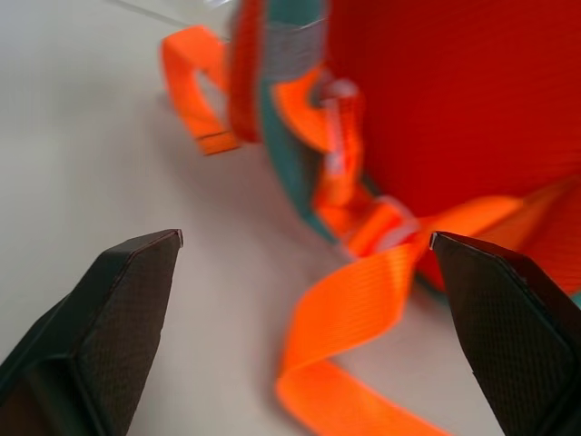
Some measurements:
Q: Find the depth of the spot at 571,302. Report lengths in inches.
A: 2.5 inches
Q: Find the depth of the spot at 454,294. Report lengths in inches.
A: 3.5 inches
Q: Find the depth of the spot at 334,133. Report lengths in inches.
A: 5.8 inches
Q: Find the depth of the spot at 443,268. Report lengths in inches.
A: 3.8 inches
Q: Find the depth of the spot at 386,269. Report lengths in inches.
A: 5.1 inches
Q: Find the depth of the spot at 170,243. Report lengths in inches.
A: 3.7 inches
